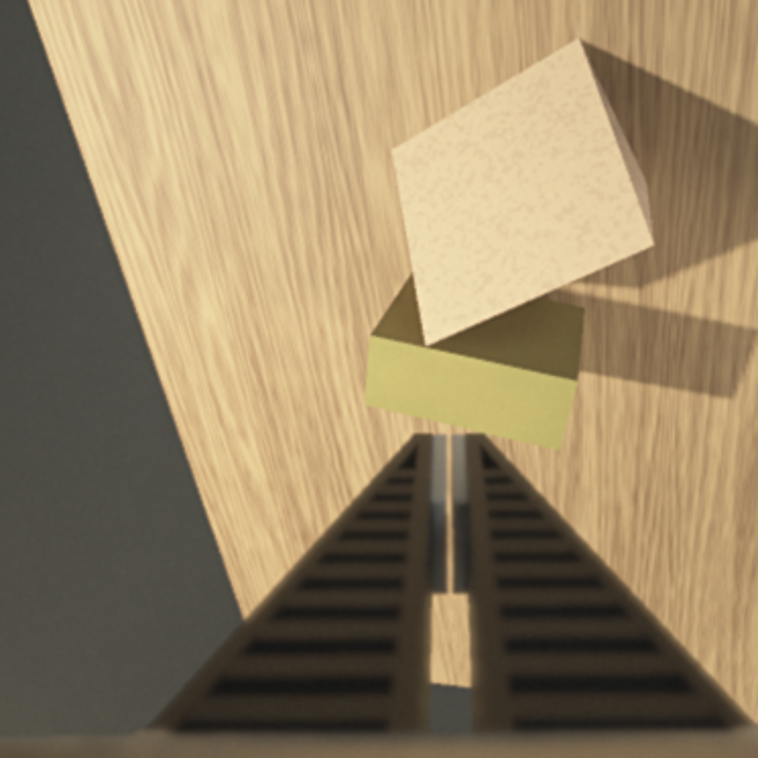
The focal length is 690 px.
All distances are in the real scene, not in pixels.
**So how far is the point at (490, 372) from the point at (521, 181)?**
2.7 inches

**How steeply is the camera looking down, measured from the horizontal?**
54°

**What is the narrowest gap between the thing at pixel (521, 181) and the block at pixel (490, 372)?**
0.2 inches

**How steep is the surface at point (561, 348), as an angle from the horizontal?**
90°

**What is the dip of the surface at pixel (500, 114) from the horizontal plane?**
49°

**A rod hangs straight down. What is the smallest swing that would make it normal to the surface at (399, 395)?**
0°

